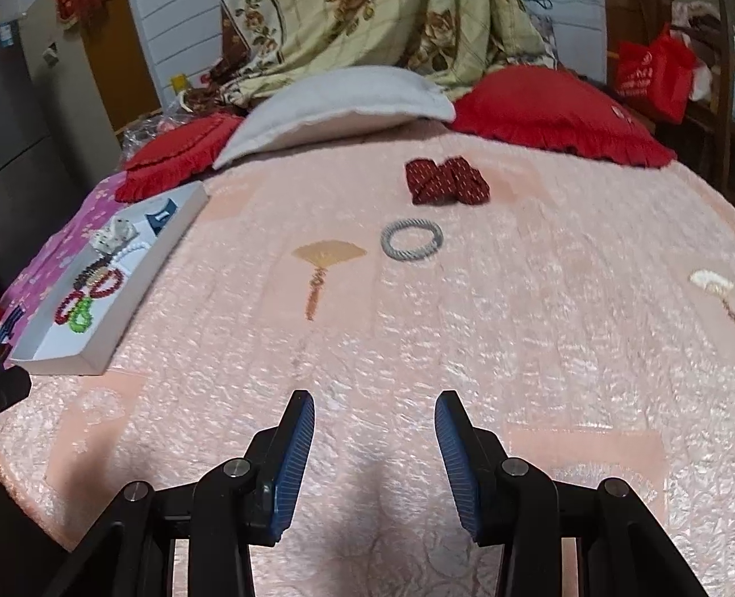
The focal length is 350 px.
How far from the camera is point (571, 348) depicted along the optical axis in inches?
8.04

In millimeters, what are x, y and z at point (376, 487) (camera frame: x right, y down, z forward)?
(5, 100, 166)

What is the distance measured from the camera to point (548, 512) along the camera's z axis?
5.9 cm

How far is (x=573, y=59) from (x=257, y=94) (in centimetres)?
109.0

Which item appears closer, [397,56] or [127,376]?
[127,376]

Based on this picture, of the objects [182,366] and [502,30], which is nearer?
[182,366]

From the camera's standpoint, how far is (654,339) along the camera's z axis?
0.19m

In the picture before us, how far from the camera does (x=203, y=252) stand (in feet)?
1.24

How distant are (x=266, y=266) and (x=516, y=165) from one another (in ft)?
1.10

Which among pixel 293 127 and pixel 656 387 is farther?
pixel 293 127

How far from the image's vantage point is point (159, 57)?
1001 mm

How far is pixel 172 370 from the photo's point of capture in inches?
9.89

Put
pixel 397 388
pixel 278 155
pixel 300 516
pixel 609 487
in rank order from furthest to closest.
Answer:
pixel 278 155, pixel 397 388, pixel 300 516, pixel 609 487

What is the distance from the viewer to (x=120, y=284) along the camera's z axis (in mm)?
361

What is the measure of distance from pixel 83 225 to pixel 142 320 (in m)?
0.61

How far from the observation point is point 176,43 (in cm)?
97.0

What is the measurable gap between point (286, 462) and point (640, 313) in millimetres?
267

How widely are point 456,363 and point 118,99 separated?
1757mm

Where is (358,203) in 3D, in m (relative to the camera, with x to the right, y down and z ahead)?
(-0.010, -0.108, 0.388)

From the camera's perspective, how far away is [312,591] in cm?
12.7

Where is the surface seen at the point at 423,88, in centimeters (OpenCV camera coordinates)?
(9.5, -35.8, 51.6)

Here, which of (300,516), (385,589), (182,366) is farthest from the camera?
(182,366)

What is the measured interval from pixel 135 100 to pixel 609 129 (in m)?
1.68
